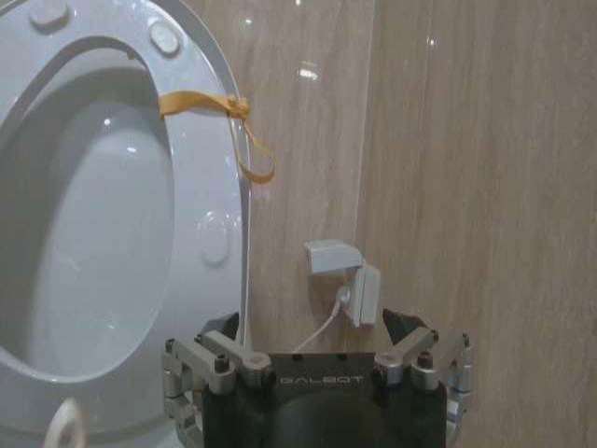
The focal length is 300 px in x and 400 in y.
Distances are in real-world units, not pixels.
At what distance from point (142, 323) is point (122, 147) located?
184 millimetres

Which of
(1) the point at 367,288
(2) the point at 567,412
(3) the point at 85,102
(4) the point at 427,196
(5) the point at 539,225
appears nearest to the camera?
(2) the point at 567,412

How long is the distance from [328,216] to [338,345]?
0.24 metres

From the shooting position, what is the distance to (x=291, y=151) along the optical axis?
726 millimetres

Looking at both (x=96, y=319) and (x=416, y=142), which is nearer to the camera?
(x=96, y=319)

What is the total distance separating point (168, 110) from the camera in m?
0.36

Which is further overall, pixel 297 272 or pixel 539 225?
pixel 297 272

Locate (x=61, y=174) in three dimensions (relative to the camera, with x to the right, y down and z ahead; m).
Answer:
(-0.319, -0.054, 0.394)

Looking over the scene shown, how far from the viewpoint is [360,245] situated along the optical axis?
0.75m

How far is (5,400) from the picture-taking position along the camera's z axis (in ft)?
1.06

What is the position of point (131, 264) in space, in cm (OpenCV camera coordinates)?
(-23.3, 3.7, 40.7)

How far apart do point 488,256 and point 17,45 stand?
2.022 feet

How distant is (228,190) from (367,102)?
530mm

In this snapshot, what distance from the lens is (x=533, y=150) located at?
0.36 m

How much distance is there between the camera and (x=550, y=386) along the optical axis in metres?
0.31

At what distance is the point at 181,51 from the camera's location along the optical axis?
384 millimetres

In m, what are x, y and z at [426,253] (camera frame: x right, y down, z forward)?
(0.225, 0.034, 0.539)

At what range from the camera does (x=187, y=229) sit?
1.134ft

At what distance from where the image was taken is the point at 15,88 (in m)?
0.34

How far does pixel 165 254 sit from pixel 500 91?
1.621 feet

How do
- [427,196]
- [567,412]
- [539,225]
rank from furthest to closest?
1. [427,196]
2. [539,225]
3. [567,412]

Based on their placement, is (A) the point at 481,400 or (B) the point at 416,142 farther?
(B) the point at 416,142

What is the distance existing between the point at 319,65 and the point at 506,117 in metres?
0.46
